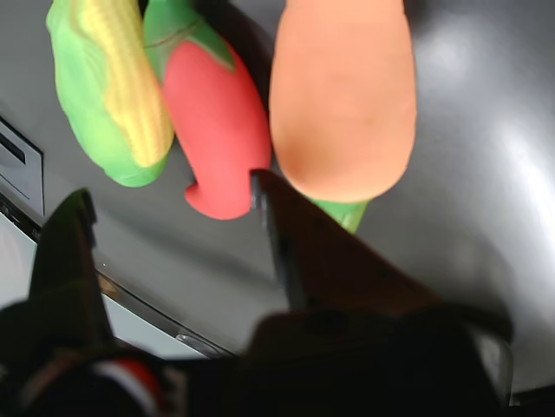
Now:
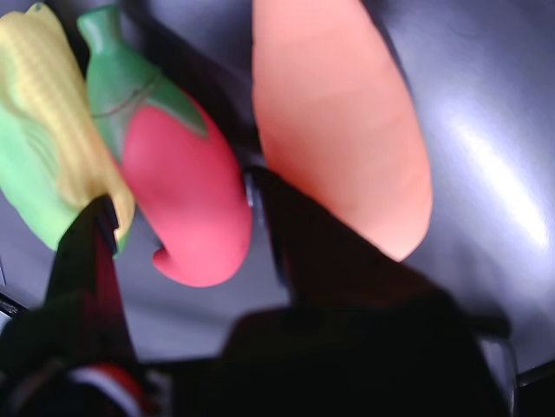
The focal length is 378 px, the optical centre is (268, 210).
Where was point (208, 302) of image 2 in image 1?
[246, 243]
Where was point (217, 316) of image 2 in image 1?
[252, 260]
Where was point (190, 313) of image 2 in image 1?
[229, 253]
